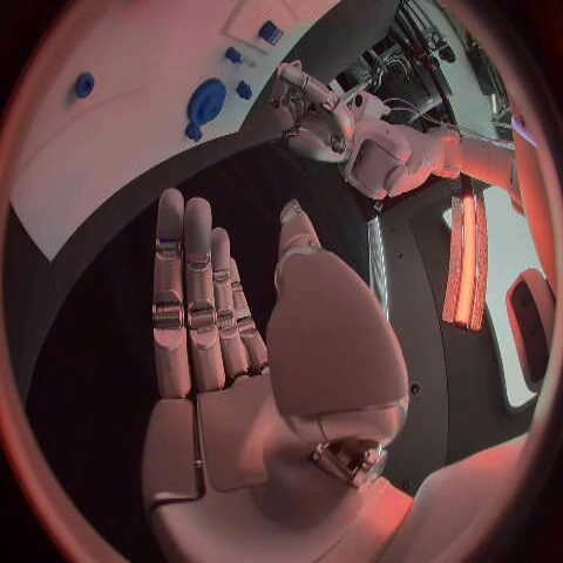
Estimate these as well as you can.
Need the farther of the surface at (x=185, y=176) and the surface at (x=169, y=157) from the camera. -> the surface at (x=185, y=176)
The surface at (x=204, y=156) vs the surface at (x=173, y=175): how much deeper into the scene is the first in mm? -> 55 mm
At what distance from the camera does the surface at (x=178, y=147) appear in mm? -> 189 mm
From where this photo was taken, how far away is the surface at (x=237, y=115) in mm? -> 249 mm
